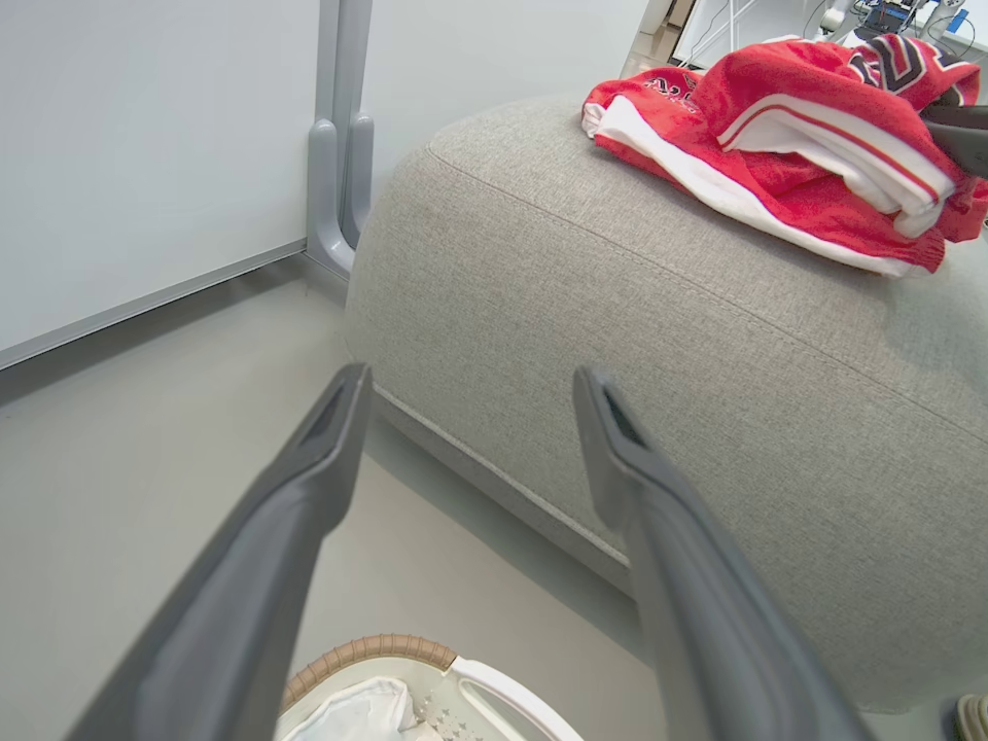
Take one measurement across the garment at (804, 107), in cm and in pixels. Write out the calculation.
Actual span: about 12.4 cm
Edges: (759, 228), (829, 42)
Apparent span = sqrt((829 - 759)^2 + (228 - 42)^2) = 199 px
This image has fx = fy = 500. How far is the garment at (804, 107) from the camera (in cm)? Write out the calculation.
Depth = focal length * actual span / apparent span = 500 * 12.4 / 199 = 31.2 cm
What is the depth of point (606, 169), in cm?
35.4
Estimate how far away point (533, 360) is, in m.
0.349
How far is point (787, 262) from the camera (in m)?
0.311
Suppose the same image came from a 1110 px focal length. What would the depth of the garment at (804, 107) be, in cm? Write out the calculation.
Depth = focal length * actual span / apparent span = 1110 * 12.4 / 199 = 69.2 cm
